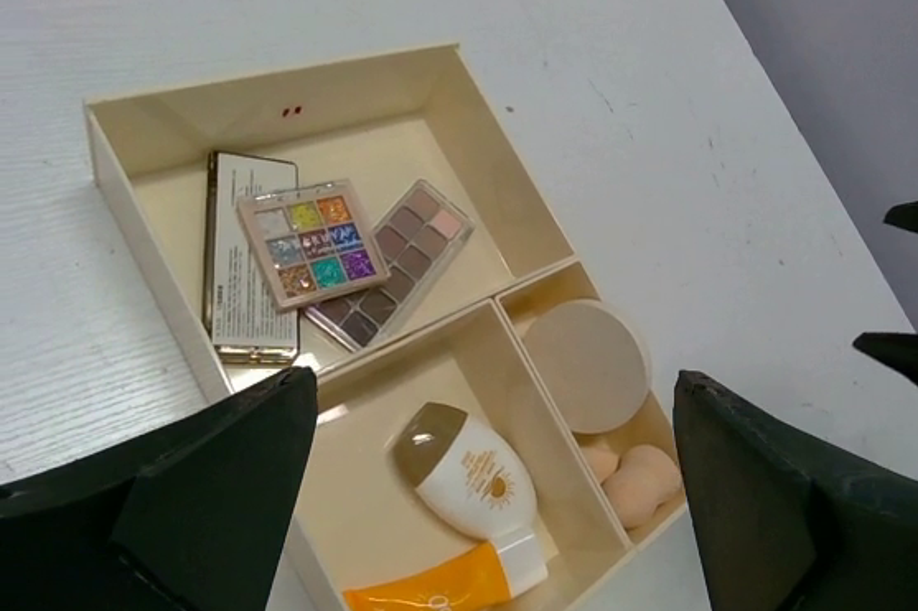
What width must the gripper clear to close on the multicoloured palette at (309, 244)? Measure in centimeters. about 6.9 cm
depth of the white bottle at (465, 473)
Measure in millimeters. about 375 mm
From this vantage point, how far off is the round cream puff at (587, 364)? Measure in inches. about 16.3 in
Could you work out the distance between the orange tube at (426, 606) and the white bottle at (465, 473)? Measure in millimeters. about 74 mm
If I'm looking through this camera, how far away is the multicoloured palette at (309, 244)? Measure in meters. about 0.386 m
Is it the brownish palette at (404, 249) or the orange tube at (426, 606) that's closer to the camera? the orange tube
